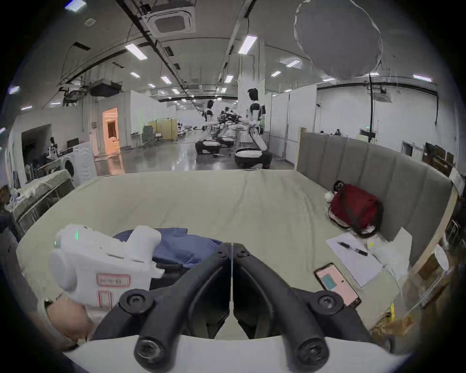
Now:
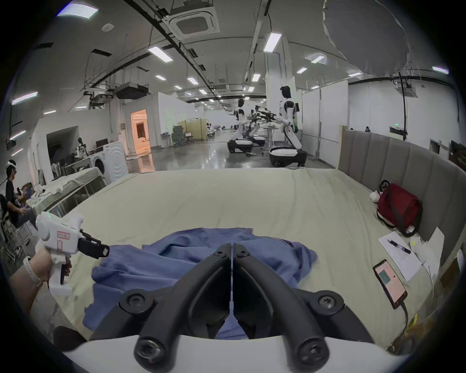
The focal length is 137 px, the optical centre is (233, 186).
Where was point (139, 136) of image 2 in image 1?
[110, 136]
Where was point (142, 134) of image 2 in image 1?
[113, 134]
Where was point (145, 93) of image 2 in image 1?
[117, 91]
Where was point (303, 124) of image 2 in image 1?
[271, 126]
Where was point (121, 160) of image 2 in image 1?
[90, 162]
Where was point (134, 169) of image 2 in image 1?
[104, 171]
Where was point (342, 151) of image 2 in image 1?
[300, 152]
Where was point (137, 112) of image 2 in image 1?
[108, 110]
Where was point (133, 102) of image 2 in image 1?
[105, 100]
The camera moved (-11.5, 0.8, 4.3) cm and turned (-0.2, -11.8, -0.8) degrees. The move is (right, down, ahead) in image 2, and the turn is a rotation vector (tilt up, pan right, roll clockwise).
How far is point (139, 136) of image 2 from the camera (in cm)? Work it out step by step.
In image 1: (110, 136)
Lens distortion: too large to triangulate
Depth by eye ≈ 637.4 cm
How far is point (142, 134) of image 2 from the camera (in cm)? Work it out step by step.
In image 1: (113, 134)
Lens distortion: too large to triangulate
Depth by eye ≈ 635.9 cm
